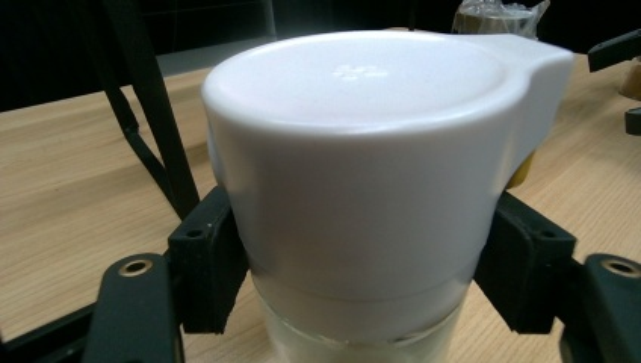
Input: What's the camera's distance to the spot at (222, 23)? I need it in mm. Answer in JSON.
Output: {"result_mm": 1846}
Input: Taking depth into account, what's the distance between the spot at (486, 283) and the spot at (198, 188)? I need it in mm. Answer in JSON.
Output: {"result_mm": 222}
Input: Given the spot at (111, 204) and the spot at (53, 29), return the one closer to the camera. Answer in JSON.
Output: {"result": "spot at (111, 204)"}
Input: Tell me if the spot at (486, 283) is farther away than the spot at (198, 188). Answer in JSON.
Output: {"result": false}
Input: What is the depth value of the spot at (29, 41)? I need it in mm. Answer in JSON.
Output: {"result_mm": 1527}
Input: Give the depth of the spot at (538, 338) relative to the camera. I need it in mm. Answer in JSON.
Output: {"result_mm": 149}
